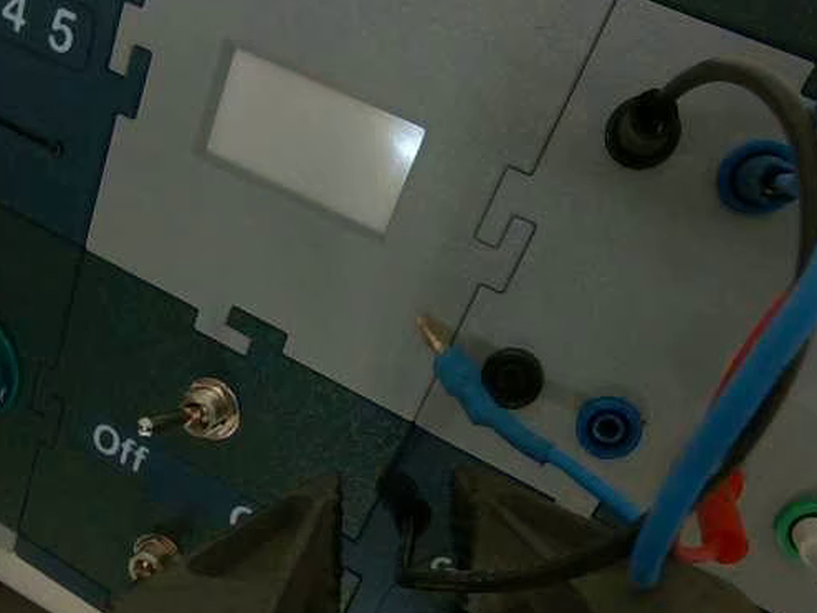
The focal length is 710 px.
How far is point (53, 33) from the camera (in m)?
0.18
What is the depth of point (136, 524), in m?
0.21
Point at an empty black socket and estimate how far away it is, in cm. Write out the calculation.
Position in the image: (513, 377)
Endpoints: (490, 354), (536, 399)
Span in pixels = sqrt((536 - 490)^2 + (399 - 354)^2) = 64 px
Actual span: about 1.4 cm
Depth = focal length * actual span / span in pixels = 710 * 1.4 / 64 = 15.5 cm
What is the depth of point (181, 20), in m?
0.16
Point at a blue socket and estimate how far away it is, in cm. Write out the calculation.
Position in the image: (606, 423)
Endpoints: (576, 428), (642, 428)
Span in pixels = 642 - 576 = 66 px
Actual span: about 1.4 cm
Depth = focal length * actual span / span in pixels = 710 * 1.4 / 66 = 15.1 cm
